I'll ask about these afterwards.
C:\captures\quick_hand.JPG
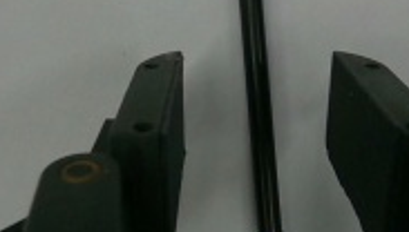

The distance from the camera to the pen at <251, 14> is 11.8 cm.
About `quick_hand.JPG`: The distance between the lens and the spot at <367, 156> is 8.0 cm.
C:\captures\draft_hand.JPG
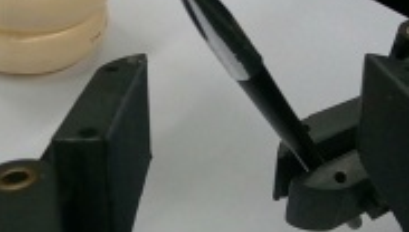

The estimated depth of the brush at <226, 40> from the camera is 8.3 cm.
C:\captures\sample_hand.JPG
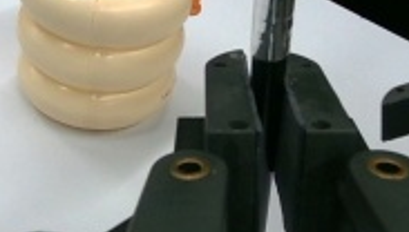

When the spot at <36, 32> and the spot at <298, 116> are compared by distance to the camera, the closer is the spot at <298, 116>.
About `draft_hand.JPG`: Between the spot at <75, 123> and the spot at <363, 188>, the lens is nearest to the spot at <75, 123>.
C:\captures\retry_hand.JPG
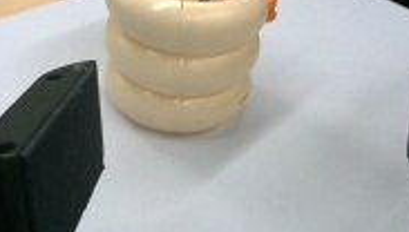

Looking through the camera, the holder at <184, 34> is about 26.7 cm away.
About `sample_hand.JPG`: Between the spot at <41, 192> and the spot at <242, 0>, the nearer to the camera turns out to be the spot at <41, 192>.
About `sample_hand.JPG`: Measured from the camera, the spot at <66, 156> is 29.2 cm away.
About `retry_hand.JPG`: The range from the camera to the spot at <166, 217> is 28.0 cm.
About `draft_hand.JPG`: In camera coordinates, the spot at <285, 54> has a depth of 37.5 cm.
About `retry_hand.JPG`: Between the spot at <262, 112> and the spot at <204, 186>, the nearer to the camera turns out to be the spot at <204, 186>.
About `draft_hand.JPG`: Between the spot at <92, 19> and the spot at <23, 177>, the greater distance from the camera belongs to the spot at <92, 19>.
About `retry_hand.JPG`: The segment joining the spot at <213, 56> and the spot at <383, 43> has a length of 23.4 cm.
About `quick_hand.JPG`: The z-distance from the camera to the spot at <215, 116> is 12.2 cm.
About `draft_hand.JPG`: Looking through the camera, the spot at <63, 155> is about 7.7 cm away.
